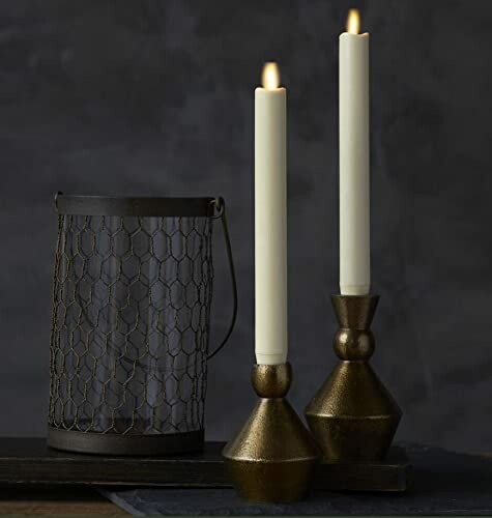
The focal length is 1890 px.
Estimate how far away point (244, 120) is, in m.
1.85
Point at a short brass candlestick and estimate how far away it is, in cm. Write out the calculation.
Location: (353, 391)
Opposite edges: (353, 295), (353, 459)
Size in pixels = 459 - 295 = 164 px
Physical size ≈ 12.6 cm
Depth = focal length × physical size / size in pixels = 1890 × 12.6 / 164 = 145.2 cm
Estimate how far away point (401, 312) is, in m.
1.85
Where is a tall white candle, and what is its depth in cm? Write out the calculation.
Location: (269, 221)
Opposite edges: (269, 63), (271, 364)
Size in pixels = √((271 - 269)² + (364 - 63)²) = 301 px
Physical size ≈ 22.2 cm
Depth = focal length × physical size / size in pixels = 1890 × 22.2 / 301 = 139.4 cm
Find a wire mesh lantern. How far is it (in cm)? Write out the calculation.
Location: (133, 322)
Opposite edges: (120, 453), (143, 198)
Size in pixels = √((143 - 120)² + (453 - 198)²) = 256 px
Physical size ≈ 20.3 cm
Depth = focal length × physical size / size in pixels = 1890 × 20.3 / 256 = 149.9 cm
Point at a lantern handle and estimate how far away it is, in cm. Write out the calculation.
Location: (232, 269)
Opposite edges: (220, 197), (222, 348)
Size in pixels = √((222 - 220)² + (348 - 197)²) = 151 px
Physical size ≈ 12.0 cm
Depth = focal length × physical size / size in pixels = 1890 × 12.0 / 151 = 150.2 cm
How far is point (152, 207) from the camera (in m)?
1.47
